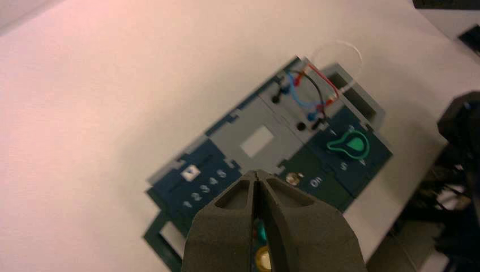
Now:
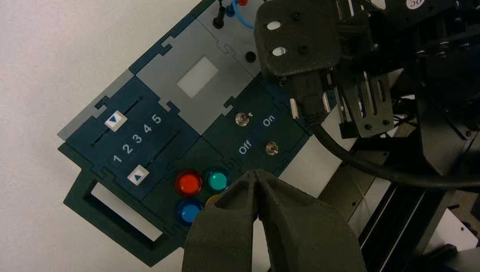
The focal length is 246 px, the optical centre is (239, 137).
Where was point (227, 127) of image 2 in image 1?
hidden
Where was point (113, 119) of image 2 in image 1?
[189, 171]
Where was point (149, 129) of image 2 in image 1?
[216, 182]
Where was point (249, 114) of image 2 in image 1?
[300, 175]
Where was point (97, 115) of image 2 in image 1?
[177, 168]
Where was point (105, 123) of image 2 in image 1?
[182, 174]
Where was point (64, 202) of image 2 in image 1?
[144, 236]
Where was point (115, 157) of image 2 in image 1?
[186, 202]
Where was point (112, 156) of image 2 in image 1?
[184, 202]
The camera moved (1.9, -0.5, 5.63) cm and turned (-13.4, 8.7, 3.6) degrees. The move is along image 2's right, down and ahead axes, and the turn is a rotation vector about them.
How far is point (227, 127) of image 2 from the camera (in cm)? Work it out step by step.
In image 1: hidden, so can't triangulate
Estimated depth ≈ 30.2 cm
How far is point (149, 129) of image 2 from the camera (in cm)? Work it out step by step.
In image 1: (216, 182)
Lens distortion: small
Without the rotation = (216, 182) rotated by (13.4, -8.7, -3.6) degrees = (179, 127)
Parallax in x = 179 − 149 = 30 px
Pixels from centre = 179 − 239 = -60 px
Depth = (focal length × move right − pixels from centre × move ahead) / parallax = (246 × 1.9 − (-60) × 5.63) / 30 = (467.4 − (-337.8)) / 30 = 805.2 / 30 = 26.8 cm
